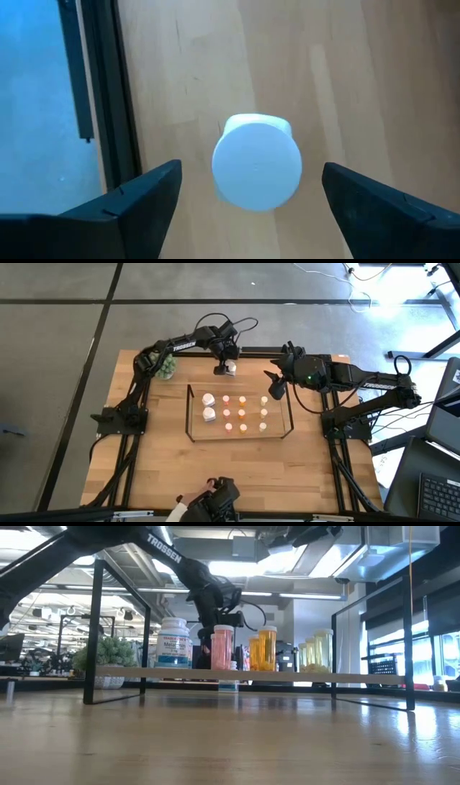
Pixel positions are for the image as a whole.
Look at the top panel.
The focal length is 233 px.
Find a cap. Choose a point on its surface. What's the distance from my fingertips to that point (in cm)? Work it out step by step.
Where the fingertips would meet: pixel (253, 172), depth ≈ 11.0 cm
Cap: pixel (256, 162), depth ≈ 9.9 cm
Forward = object depth - fingertip depth = 9.9 - 11.0 = -1.1 cm
Right of the fingertips ≈ 0.0 cm
Down from the fingertips ≈ -0.6 cm
Total distance = √(forward² + right² + down²) = √((-1.1)² + 0.0² + (-0.6)²) = 1.3 cm
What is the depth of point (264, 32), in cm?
18.6
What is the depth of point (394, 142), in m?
0.172
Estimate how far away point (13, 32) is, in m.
1.013
